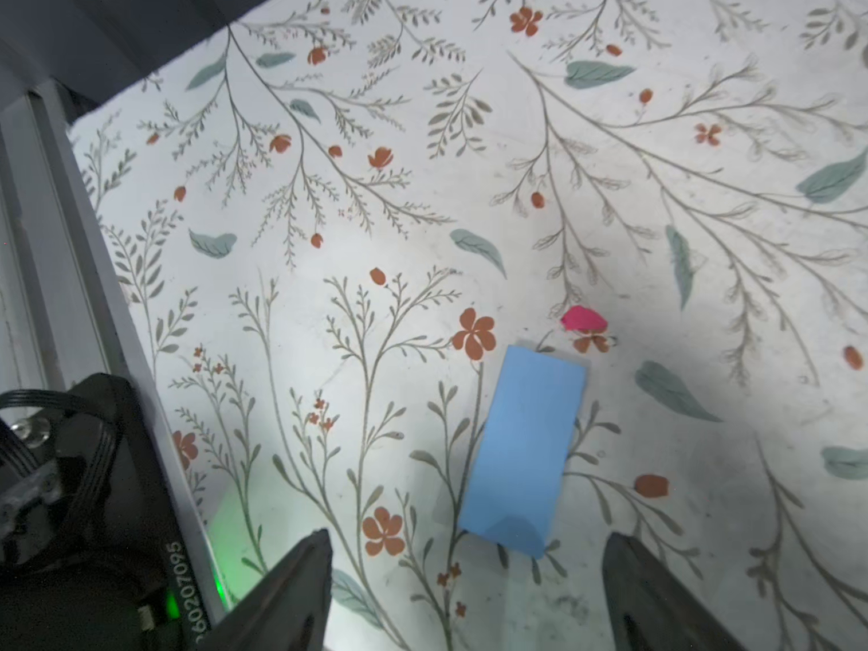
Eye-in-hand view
Relative to my fingers, the blue block @ column 514, row 485 is on my right.
